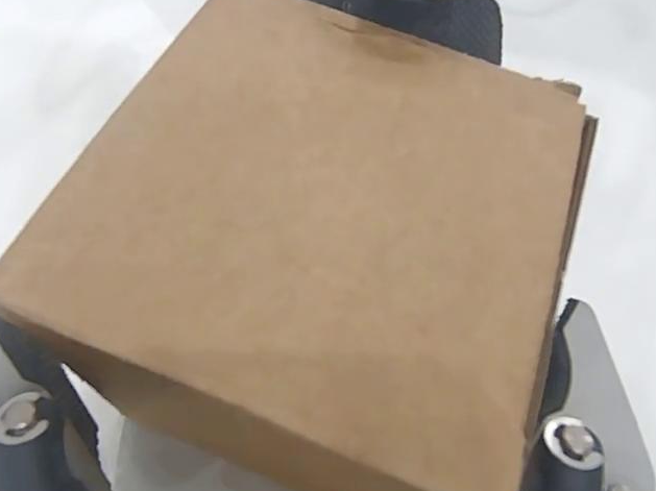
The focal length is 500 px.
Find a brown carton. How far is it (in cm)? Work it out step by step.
Location: (302, 259)
Opposite edges: (72, 168), (549, 333)
Apparent size = sqrt((549 - 72)**2 + (333 - 168)**2) = 505 px
Real size ~ 8.8 cm
Depth = focal length * real size / apparent size = 500 * 8.8 / 505 = 8.7 cm
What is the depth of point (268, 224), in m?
0.09
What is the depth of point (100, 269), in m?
0.08
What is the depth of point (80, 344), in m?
0.07
